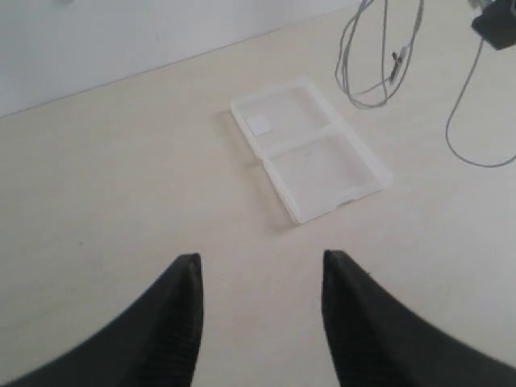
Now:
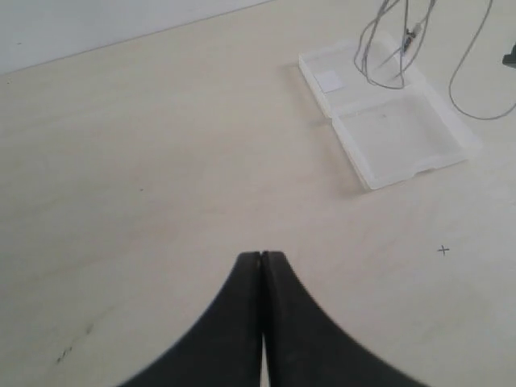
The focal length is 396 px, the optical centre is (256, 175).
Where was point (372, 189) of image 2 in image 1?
[300, 223]
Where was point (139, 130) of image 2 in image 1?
[79, 183]
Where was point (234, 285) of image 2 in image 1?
on the gripper
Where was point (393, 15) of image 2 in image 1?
[313, 63]
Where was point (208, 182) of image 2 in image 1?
[147, 229]
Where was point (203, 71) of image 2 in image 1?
[141, 122]
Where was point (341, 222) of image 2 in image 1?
[273, 256]
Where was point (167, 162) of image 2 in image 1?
[106, 212]
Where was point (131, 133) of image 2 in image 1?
[71, 186]
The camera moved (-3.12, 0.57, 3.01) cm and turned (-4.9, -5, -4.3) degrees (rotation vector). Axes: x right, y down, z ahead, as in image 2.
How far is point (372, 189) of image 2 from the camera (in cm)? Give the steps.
Match in image 1: (300, 223)
Lens distortion: small
With the camera's turn undone = (300, 223) rotated by (4.9, 5, 4.3) degrees = (332, 194)
Disparity in x = 332 - 372 = -40 px
Pixels from centre = 332 - 256 = 76 px
Depth = (focal length * move right - pixels from centre * move ahead) / disparity = (396 * (-3.12) - 76 * 3.01) / (-40) = (-1235.52 - 228.76) / (-40) = -1464.28 / (-40) = 36.6 cm
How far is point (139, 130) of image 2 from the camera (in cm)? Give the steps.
Match in image 1: (79, 183)
Lens distortion: small
With the camera's turn undone = (79, 183) rotated by (4.9, 5, 4.3) degrees = (120, 138)
Disparity in x = 120 - 139 = -19 px
Pixels from centre = 120 - 256 = -136 px
Depth = (focal length * move right - pixels from centre * move ahead) / disparity = (396 * (-3.12) - (-136) * 3.01) / (-19) = (-1235.52 - (-409.36)) / (-19) = -826.16 / (-19) = 43.5 cm
